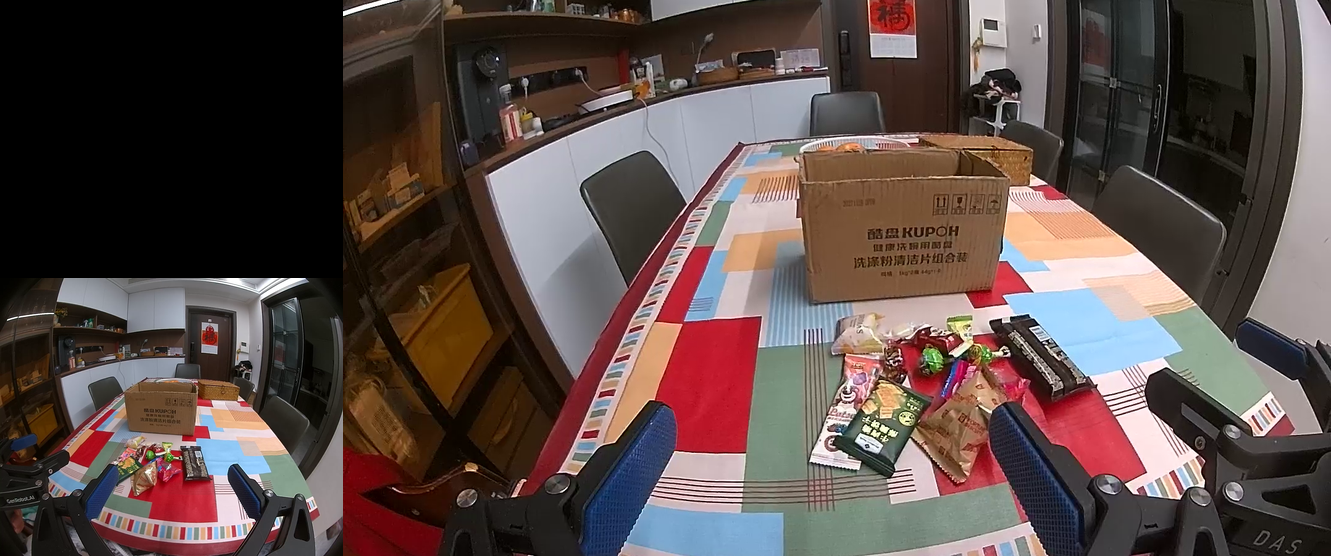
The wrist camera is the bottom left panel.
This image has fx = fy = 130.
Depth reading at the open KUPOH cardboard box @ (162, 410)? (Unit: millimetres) ~411 millimetres
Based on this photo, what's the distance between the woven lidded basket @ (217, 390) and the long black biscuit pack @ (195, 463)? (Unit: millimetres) ~574 millimetres
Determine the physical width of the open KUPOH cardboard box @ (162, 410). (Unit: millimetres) ~232 millimetres
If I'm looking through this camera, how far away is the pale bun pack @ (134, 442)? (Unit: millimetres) ~379 millimetres
